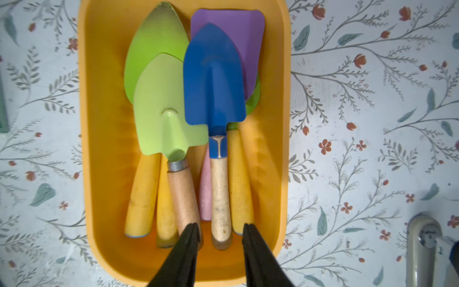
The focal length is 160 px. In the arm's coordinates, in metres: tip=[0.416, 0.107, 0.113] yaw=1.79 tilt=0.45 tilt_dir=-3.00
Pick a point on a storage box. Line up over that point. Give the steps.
Storage box: pixel (131, 258)
Spot straight below the gripper: (221, 195)
Gap right in the picture ≈ -0.082 m
Gap up in the picture ≈ -0.052 m
Picture right, in the arm's axes = (cos(yaw), sin(yaw)) = (cos(1.79), sin(1.79)) = (-0.217, 0.976)
Picture up, in the arm's axes = (-sin(yaw), cos(yaw)) = (-0.976, -0.217)
Move = gap right · picture right + gap up · picture up = -0.082 · (-0.217, 0.976) + (-0.052) · (-0.976, -0.217) = (0.069, -0.069) m
New position = tip + move = (0.416, 0.107) + (0.069, -0.069) = (0.485, 0.038) m
Length of the move = √(0.069² + (-0.069)²) = 0.098 m
Lined up to begin with (within 0.02 m)? 0.098 ≥ 0.02, so no
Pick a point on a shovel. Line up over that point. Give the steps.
Shovel: pixel (212, 68)
Spot straight below the gripper: (221, 195)
Gap right in the picture ≈ -0.010 m
Gap up in the picture ≈ 0.113 m
Picture right, in the arm's axes = (cos(yaw), sin(yaw)) = (cos(1.79), sin(1.79)) = (-0.217, 0.976)
Picture up, in the arm's axes = (-sin(yaw), cos(yaw)) = (-0.976, -0.217)
Move = gap right · picture right + gap up · picture up = -0.010 · (-0.217, 0.976) + 0.113 · (-0.976, -0.217) = (-0.108, -0.034) m
New position = tip + move = (0.416, 0.107) + (-0.108, -0.034) = (0.308, 0.073) m
Length of the move = √((-0.108)² + (-0.034)²) = 0.113 m
Lined up to begin with (within 0.02 m)? 0.113 ≥ 0.02, so no
